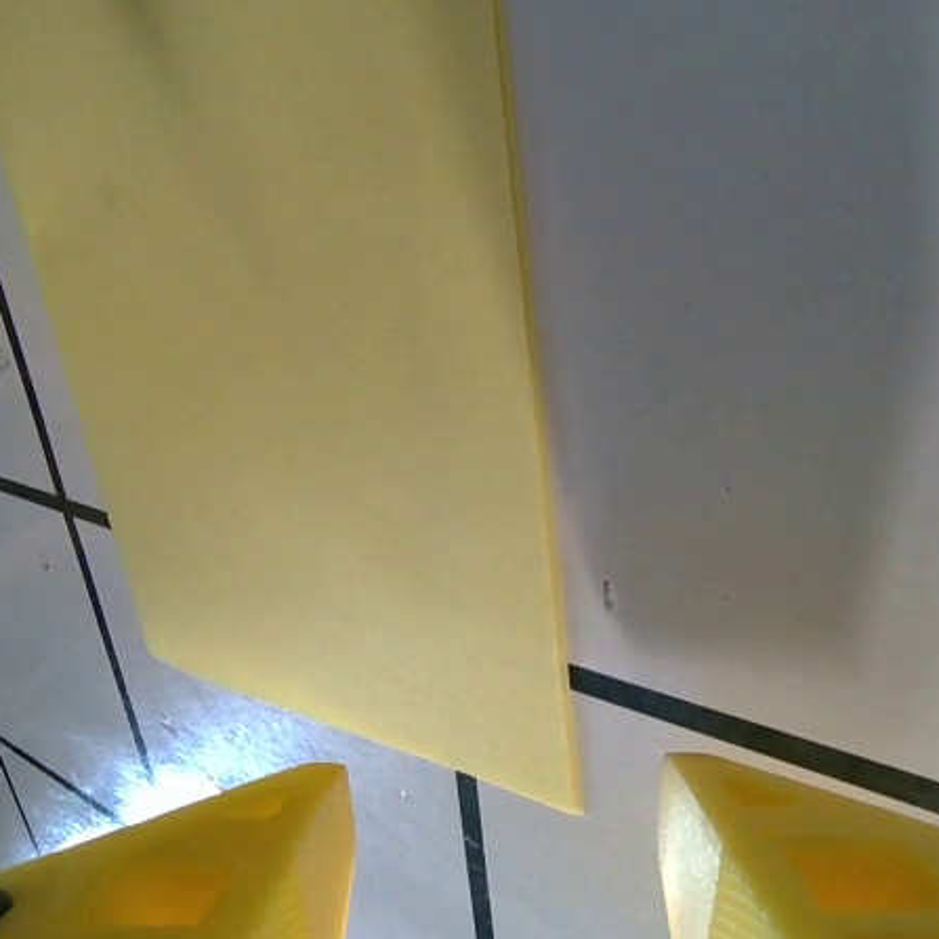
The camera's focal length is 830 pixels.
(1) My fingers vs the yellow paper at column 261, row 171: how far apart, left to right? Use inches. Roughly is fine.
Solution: 1 inch to the left.
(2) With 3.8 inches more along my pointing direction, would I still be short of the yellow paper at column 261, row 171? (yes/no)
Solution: No
